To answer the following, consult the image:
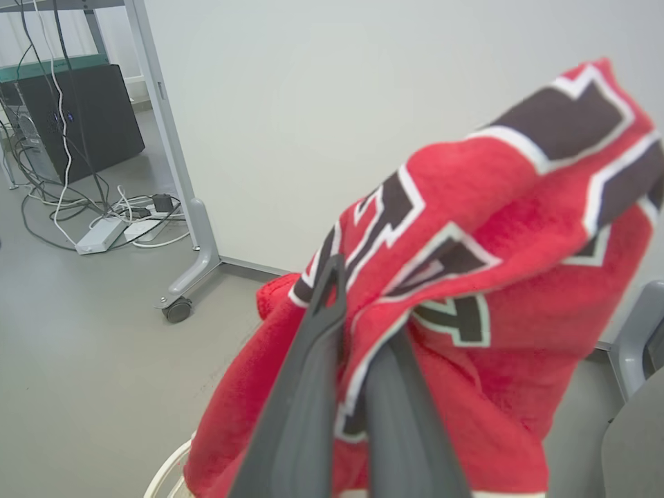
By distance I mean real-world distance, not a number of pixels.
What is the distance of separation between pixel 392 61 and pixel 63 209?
141.2 centimetres

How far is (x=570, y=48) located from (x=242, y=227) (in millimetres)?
697

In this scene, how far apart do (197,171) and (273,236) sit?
222 mm

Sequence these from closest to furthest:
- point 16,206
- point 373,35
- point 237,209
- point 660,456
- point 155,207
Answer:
point 660,456 < point 373,35 < point 237,209 < point 155,207 < point 16,206

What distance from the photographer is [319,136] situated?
2.007 ft

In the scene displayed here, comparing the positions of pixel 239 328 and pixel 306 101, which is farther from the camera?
pixel 239 328

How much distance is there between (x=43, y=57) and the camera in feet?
4.092

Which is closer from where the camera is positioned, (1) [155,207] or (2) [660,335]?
(2) [660,335]

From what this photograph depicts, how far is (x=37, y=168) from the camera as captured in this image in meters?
1.455

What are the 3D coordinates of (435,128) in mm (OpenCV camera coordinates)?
(163, -192, 523)

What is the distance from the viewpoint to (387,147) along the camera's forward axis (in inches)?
22.48

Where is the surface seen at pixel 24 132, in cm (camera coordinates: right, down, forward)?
(-120.3, -45.6, 133.8)

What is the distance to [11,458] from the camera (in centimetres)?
57.1

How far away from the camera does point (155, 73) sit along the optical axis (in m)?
0.681

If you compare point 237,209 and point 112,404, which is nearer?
point 112,404

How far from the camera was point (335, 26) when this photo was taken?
1.654ft

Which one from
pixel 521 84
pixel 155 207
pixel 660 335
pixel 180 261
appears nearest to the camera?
pixel 521 84

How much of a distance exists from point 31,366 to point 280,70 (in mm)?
801

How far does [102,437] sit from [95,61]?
154.9cm

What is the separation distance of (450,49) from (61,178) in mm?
1624

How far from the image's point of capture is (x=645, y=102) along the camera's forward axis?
395mm

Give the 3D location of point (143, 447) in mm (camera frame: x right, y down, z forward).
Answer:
(-319, 336, 581)

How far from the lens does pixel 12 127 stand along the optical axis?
4.439 feet
